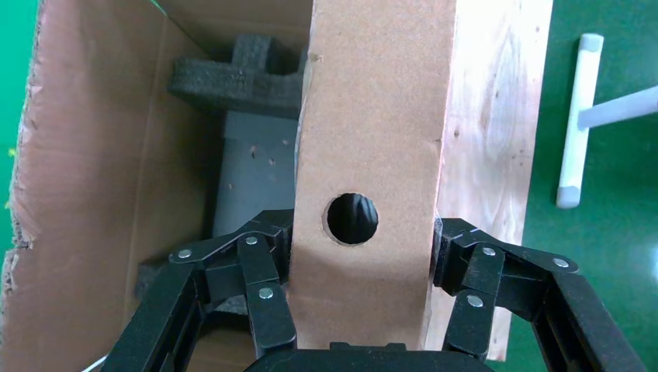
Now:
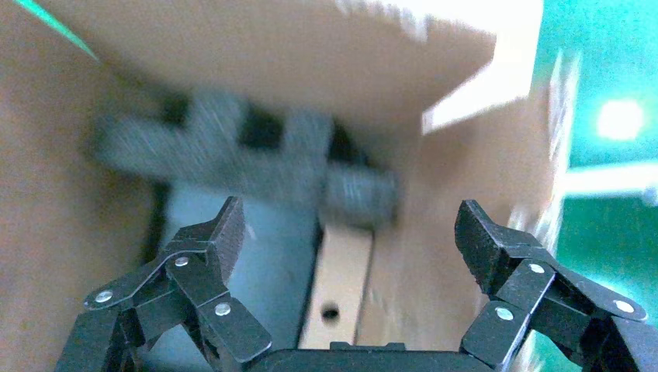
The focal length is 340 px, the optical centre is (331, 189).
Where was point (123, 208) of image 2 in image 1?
[195, 130]
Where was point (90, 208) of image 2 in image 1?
[175, 125]
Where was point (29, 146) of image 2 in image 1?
[143, 73]
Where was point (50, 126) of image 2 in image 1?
[152, 63]
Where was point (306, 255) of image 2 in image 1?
hidden
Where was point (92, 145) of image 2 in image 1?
[174, 80]
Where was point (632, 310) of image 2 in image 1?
on the gripper
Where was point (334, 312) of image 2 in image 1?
[348, 199]
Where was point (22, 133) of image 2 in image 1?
[139, 65]
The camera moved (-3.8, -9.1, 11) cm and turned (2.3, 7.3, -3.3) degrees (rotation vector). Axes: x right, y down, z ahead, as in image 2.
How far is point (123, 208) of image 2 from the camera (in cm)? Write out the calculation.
Same point in image 1: (195, 130)
Lens distortion: small
With the camera's turn undone = (195, 130) rotated by (-2.3, -7.3, 3.3) degrees = (146, 131)
Shift in y = 131 - 208 = -77 px
Pixels from centre = 131 - 189 = -58 px
Depth = (focal length * move down - pixels from centre * move ahead) / shift = (340 * (-9.1) - (-58) * 11) / (-77) = (-3094 - (-638)) / (-77) = -2456 / (-77) = 31.9 cm
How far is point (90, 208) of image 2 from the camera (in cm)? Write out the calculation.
Same point in image 1: (175, 125)
Lens distortion: small
With the camera's turn undone = (175, 125) rotated by (-2.3, -7.3, 3.3) degrees = (124, 124)
Shift in y = 124 - 208 = -84 px
Pixels from centre = 124 - 189 = -65 px
Depth = (focal length * move down - pixels from centre * move ahead) / shift = (340 * (-9.1) - (-65) * 11) / (-84) = (-3094 - (-715)) / (-84) = -2379 / (-84) = 28.3 cm
